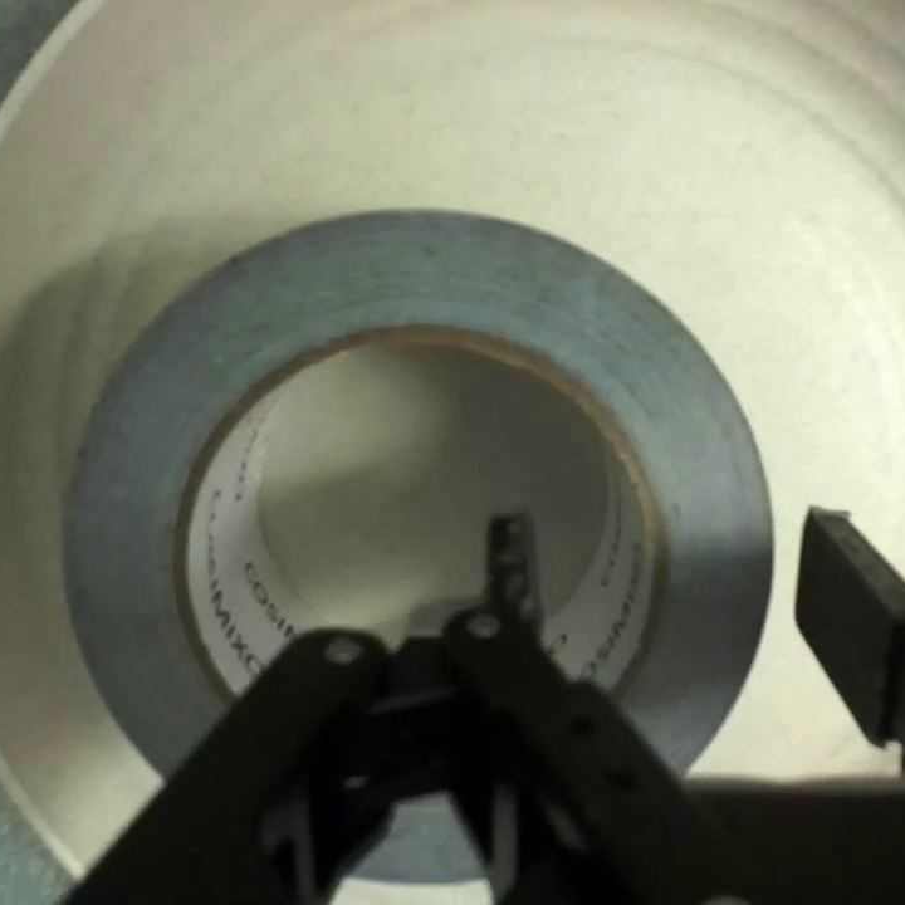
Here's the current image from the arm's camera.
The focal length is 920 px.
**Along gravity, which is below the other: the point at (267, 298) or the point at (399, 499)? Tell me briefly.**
The one that's lower is the point at (399, 499).

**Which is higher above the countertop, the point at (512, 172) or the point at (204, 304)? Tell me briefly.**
The one that's higher is the point at (204, 304).

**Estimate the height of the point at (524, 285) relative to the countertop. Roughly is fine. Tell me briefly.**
Relative to the countertop, the height of the point at (524, 285) is 47 millimetres.

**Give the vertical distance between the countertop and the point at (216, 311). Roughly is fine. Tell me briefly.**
Relative to the countertop, the height of the point at (216, 311) is 49 millimetres.

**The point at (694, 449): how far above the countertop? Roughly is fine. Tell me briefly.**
Measured up from the countertop, the point at (694, 449) is at 47 millimetres.

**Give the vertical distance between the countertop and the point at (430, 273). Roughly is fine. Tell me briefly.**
The point at (430, 273) is 47 millimetres above the countertop.

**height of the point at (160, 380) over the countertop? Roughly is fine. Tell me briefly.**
The point at (160, 380) is 51 millimetres above the countertop.

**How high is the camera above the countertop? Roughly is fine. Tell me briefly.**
The lens's height over the countertop is 198 millimetres.

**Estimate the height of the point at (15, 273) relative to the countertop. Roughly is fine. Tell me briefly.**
The point at (15, 273) is 25 millimetres above the countertop.

